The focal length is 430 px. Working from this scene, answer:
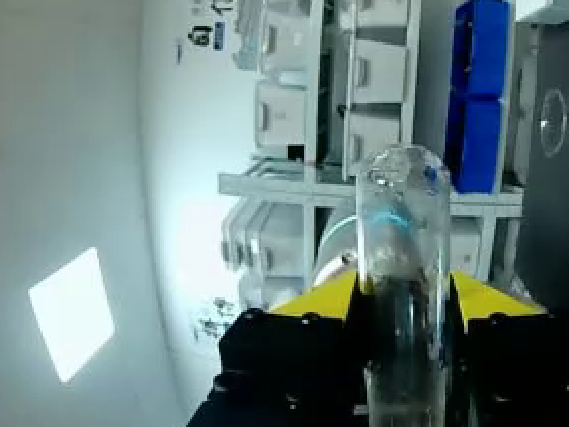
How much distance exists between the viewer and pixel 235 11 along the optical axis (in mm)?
2286

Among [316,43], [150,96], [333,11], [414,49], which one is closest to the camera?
[414,49]

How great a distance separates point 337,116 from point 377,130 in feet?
1.548

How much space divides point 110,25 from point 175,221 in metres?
1.308

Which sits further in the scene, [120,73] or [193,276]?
[193,276]

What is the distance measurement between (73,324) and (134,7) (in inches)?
74.36

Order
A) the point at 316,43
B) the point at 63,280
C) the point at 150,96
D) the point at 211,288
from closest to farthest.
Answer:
1. the point at 316,43
2. the point at 63,280
3. the point at 150,96
4. the point at 211,288

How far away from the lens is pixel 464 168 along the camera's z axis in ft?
5.505

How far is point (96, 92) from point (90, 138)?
0.259 meters

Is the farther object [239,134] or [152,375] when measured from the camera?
[152,375]

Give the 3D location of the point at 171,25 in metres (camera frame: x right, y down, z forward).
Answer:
(-0.763, -1.102, 2.427)

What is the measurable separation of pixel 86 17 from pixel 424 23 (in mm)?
1869

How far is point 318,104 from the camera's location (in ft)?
6.147

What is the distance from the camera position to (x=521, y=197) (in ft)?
5.596

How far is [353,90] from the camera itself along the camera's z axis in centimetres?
165.4

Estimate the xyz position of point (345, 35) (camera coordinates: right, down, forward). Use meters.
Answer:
(0.285, -0.895, 2.012)

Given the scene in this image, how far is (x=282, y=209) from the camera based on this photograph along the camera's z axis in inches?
89.09

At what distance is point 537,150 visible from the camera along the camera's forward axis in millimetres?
591

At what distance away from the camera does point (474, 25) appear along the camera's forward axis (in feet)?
4.801

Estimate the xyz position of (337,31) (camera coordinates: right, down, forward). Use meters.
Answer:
(0.241, -0.910, 2.000)

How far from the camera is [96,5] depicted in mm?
2027

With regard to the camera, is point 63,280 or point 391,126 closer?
point 391,126

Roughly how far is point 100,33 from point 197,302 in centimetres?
187.7
